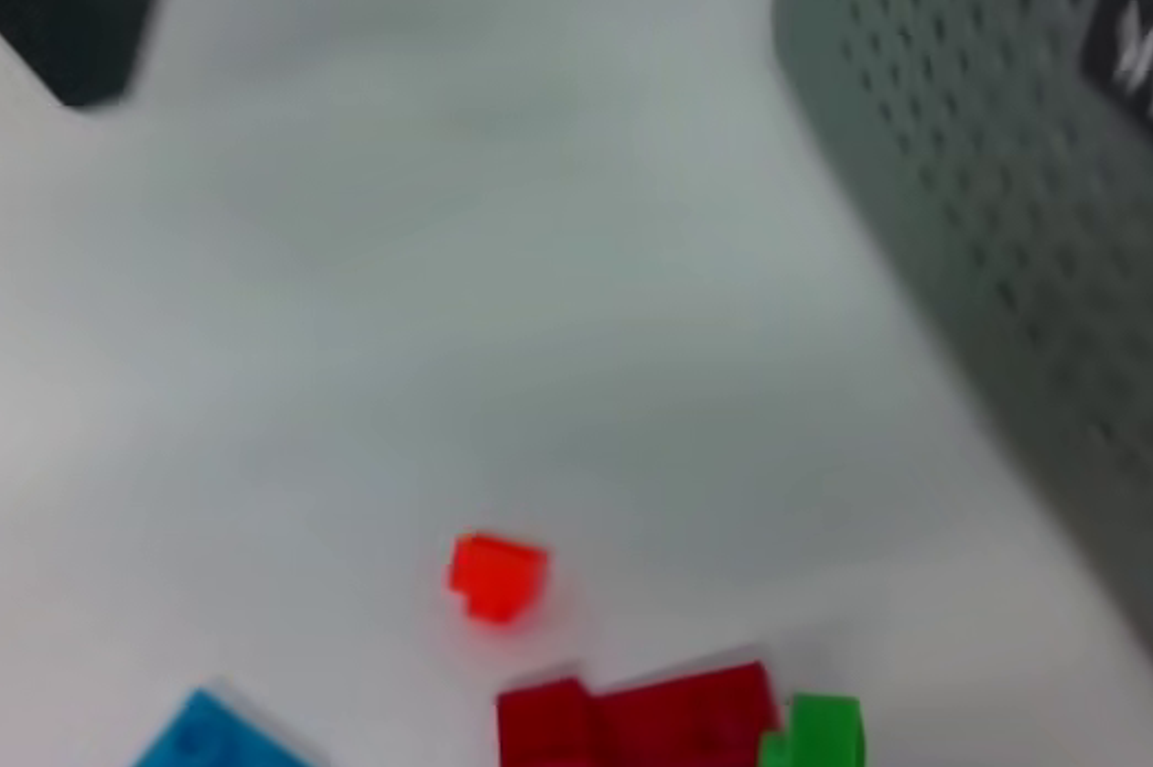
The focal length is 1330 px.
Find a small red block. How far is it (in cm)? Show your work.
Position in the image: (499, 576)
Endpoints: (450, 567), (541, 592)
Size in pixels = √((541 − 450)² + (592 − 567)²) = 94 px
True size ≈ 1.8 cm
Depth = focal length × true size / size in pixels = 1330 × 1.8 / 94 = 25.5 cm
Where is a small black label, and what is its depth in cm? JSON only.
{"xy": [1129, 47], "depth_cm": 20.0}
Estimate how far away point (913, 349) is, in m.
0.289
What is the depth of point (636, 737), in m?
0.234
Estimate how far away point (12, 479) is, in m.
0.284
